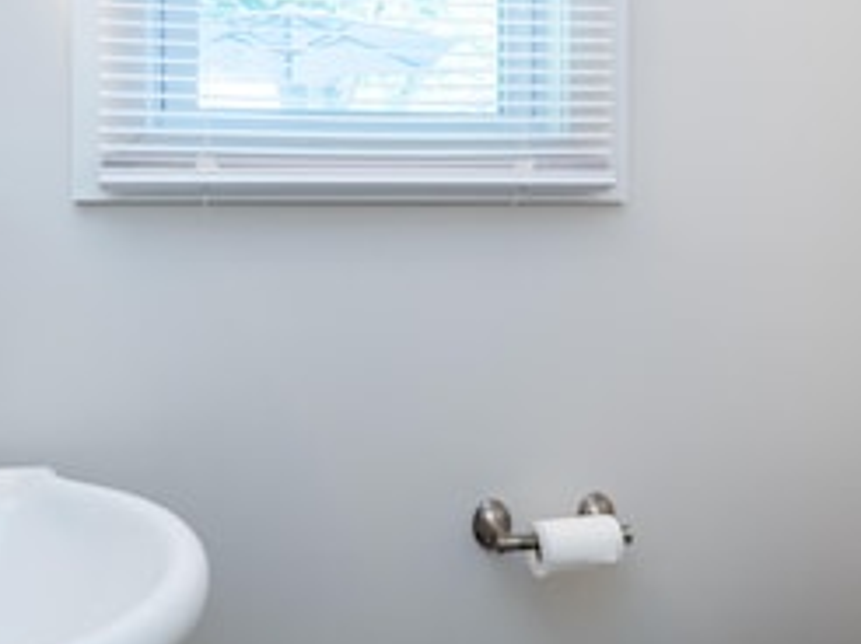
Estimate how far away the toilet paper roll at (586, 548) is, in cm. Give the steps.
Edge pixels: (535, 551), (628, 538)
True span: about 13.0 cm
Span in the image = sqrt((628 - 535)^2 + (551 - 538)^2) = 94 px
Focal length: about 910 px
Depth = focal length * true span / span in the image = 910 * 13.0 / 94 = 125.9 cm
